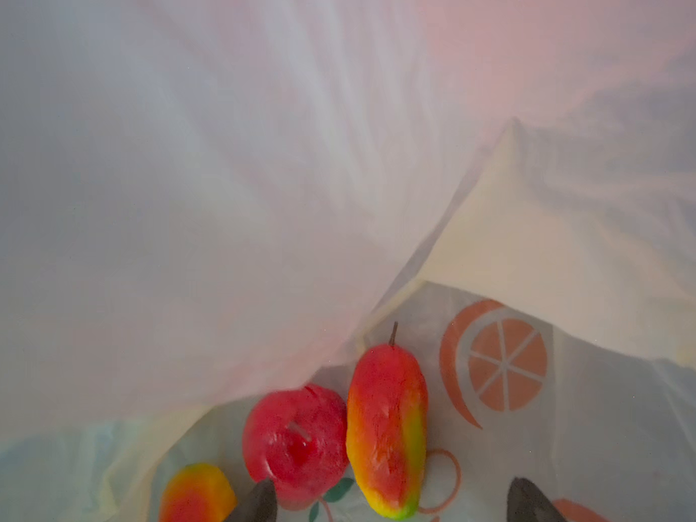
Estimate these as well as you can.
(1) How wide should I open the fingers to get around the red-yellow pear at (386, 431)?
A: 4.4 centimetres
B: 8.7 centimetres
C: 17.1 centimetres
Solution: A
(2) How far is the red-yellow pear at (386, 431) from me, looking through this camera?
A: 18.0 centimetres
B: 8.2 centimetres
Solution: A
(3) Depth of the red apple at (295, 446) from the viewer?
A: 19.5 centimetres
B: 32.3 centimetres
C: 53.5 centimetres
D: 11.8 centimetres
Solution: A
